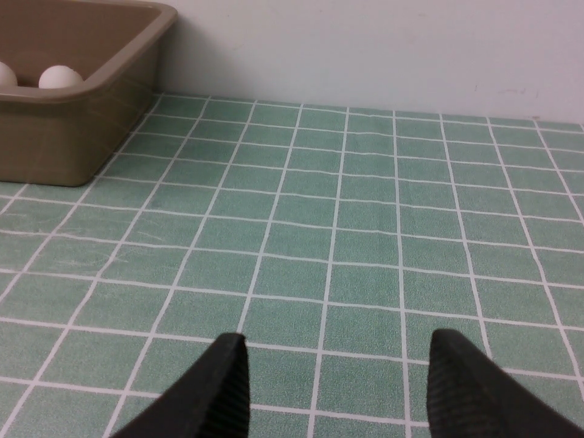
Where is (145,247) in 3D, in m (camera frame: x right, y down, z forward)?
(-0.101, 0.020, 0.386)

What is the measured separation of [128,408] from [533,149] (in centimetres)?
42.5

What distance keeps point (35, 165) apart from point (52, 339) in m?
0.17

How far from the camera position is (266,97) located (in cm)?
59.8

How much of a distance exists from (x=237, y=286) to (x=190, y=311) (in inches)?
1.36

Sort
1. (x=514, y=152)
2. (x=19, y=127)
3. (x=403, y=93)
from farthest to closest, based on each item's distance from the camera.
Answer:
(x=403, y=93), (x=514, y=152), (x=19, y=127)

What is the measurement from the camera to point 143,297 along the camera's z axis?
0.35m

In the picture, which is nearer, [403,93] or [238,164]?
[238,164]

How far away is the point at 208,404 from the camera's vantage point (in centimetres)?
8.7

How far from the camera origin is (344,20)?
1.776ft

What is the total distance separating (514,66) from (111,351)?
45.9 cm

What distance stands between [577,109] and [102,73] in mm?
459

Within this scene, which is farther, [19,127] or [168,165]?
[168,165]

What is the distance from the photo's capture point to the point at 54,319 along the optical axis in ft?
1.09

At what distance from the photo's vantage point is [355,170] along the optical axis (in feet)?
1.58

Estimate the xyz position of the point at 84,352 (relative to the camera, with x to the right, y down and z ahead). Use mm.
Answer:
(-114, 74, 310)

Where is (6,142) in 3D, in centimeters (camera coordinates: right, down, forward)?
(-20.7, -5.5, 41.6)

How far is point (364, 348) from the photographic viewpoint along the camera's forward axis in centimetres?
31.4

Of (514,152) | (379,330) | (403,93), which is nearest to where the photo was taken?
(379,330)

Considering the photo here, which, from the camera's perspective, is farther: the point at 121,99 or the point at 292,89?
the point at 292,89

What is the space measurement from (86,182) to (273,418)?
26.5 centimetres

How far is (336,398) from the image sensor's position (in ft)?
0.94

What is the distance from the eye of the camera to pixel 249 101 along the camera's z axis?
59.4 cm
